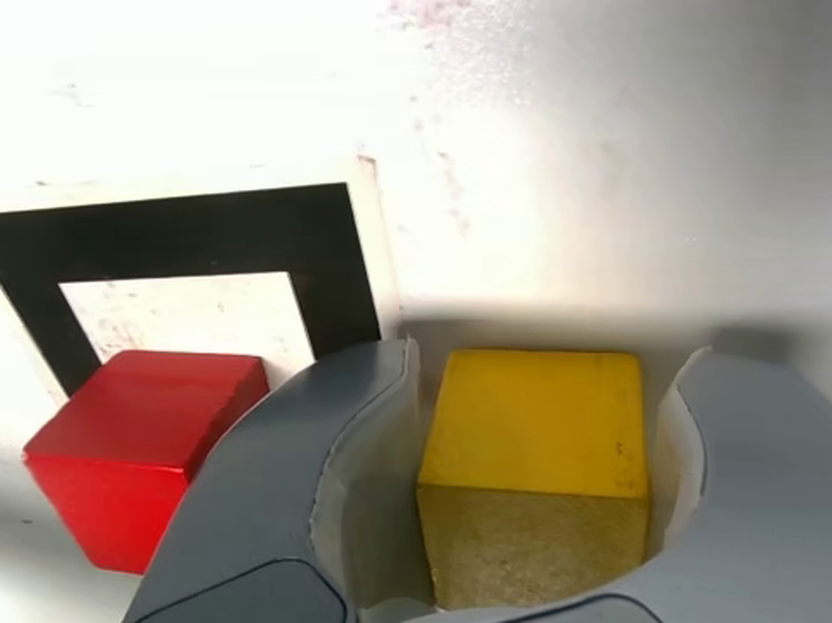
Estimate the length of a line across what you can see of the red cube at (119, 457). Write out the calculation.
Actual size ≈ 5.0 cm
Edge pixels: (70, 530), (191, 353)
Size in the image = √((191 − 70)² + (530 − 353)²) = 214 px
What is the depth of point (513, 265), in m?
0.132
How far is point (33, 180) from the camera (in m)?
0.143
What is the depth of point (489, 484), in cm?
11.4
